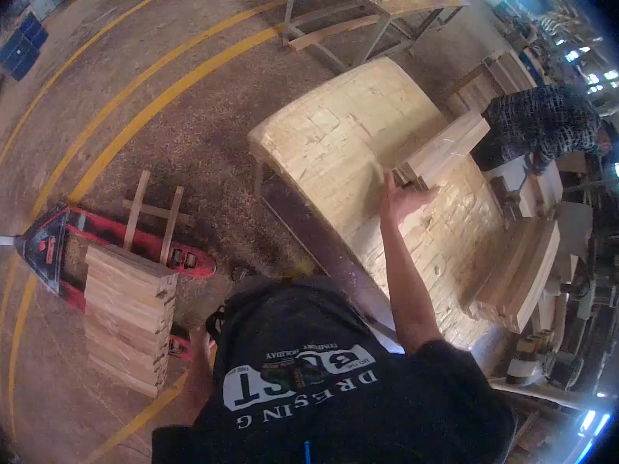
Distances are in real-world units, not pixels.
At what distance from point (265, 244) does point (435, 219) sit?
3.168 feet

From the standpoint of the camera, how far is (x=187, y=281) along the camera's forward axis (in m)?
1.240

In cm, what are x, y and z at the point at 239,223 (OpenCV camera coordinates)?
(-40.3, -5.1, 132.7)

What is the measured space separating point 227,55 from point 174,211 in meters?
1.321

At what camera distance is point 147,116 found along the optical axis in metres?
1.221

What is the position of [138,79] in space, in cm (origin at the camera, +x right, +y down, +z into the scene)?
(-122.2, -113.6, 111.6)

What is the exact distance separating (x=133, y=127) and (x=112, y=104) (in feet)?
0.967

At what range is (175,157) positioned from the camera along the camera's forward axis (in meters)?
1.250

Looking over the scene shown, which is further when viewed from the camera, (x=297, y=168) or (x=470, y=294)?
(x=470, y=294)

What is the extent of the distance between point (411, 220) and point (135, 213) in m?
1.308

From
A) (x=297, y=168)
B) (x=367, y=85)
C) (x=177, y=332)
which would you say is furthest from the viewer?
(x=177, y=332)

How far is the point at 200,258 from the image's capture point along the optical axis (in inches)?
49.69

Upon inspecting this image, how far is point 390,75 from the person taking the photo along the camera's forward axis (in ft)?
1.990

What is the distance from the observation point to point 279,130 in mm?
525

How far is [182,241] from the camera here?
1.246 metres

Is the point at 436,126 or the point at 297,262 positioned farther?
the point at 297,262

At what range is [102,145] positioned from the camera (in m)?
1.111

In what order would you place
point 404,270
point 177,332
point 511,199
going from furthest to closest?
point 177,332 > point 511,199 > point 404,270

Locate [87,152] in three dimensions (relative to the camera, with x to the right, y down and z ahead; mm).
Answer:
(-1588, -591, 1061)

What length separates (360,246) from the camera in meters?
0.565

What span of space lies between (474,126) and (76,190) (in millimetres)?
2231

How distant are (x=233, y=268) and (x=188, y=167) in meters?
0.675

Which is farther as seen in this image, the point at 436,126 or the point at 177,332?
the point at 177,332
